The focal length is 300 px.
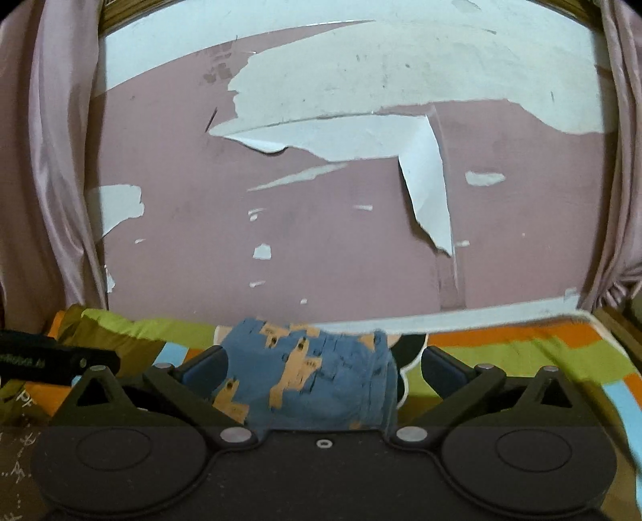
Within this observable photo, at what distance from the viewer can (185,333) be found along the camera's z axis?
0.399 meters

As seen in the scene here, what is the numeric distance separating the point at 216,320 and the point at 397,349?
0.296 metres

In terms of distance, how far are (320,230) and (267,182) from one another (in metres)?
0.101

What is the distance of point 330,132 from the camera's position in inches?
14.59

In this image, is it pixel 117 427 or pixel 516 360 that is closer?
pixel 117 427

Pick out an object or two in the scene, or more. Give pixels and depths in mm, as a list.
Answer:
- folded pants (316, 372): 304 mm

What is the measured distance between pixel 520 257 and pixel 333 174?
1.027 ft

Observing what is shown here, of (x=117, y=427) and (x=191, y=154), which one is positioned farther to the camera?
(x=191, y=154)

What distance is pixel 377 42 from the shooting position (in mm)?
320

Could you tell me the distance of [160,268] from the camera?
1.505 ft

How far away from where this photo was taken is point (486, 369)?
0.283 ft

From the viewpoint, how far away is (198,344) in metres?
0.379

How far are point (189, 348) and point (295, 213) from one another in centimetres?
23.7

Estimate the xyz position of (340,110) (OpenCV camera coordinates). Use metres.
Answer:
(0.020, -0.221, 0.359)

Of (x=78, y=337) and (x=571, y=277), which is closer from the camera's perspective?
(x=78, y=337)

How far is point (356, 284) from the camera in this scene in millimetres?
437

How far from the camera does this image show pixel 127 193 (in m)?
0.419

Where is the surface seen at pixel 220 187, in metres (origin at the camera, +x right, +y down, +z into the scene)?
(-0.154, -0.128, 0.408)
